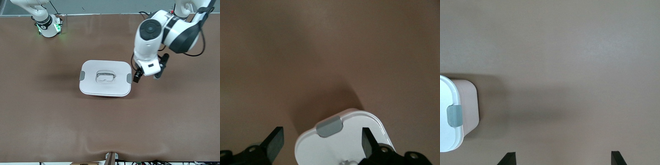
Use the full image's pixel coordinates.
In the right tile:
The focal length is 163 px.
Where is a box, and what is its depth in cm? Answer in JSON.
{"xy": [452, 116], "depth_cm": 46.5}
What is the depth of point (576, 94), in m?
0.607
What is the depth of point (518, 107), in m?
0.622
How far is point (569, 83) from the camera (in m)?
0.599
